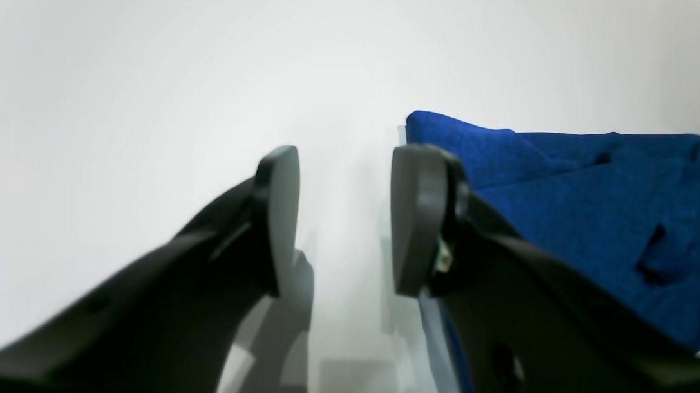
What's the depth to the point at (107, 15), in mm? Tell me briefly.
Answer:
The point at (107, 15) sits about 152 millimetres away.
What's the depth to the point at (624, 21), in mm? Tell me briefly.
Answer:
The point at (624, 21) sits about 355 millimetres away.
What's the depth to the point at (145, 190), in mm? Tell me briefly.
Answer:
The point at (145, 190) sits about 139 millimetres away.
What's the depth to the point at (19, 175), in mm? Tell me briefly.
Answer:
The point at (19, 175) sits about 125 millimetres away.
